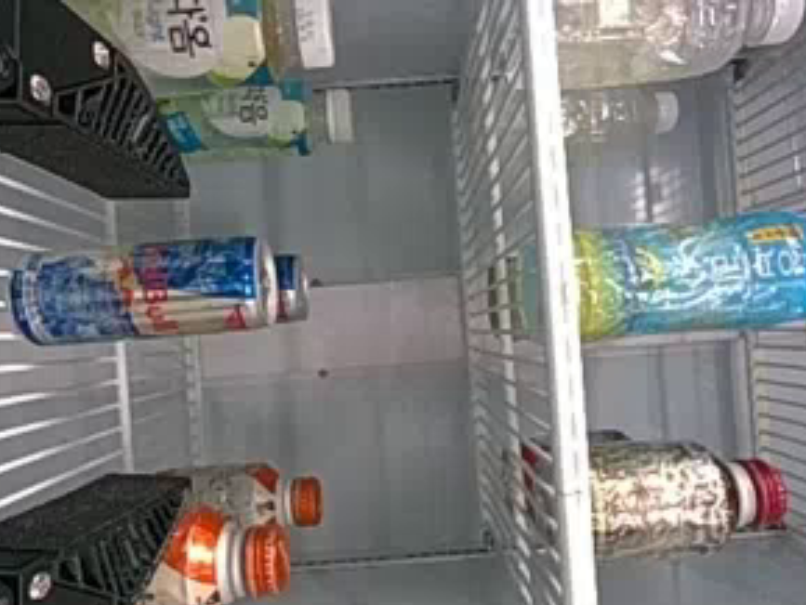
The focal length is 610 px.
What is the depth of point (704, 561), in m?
0.526
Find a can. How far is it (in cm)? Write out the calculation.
Position in the image: (171, 288)
Opposite edges: (139, 247), (146, 336)
Apparent size = √((146 - 139)² + (336 - 247)²) = 89 px
Physical size ≈ 4.7 cm
Distance = focal length · physical size / apparent size = 610 · 4.7 / 89 = 32.2 cm
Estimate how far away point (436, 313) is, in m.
0.605
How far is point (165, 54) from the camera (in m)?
0.310
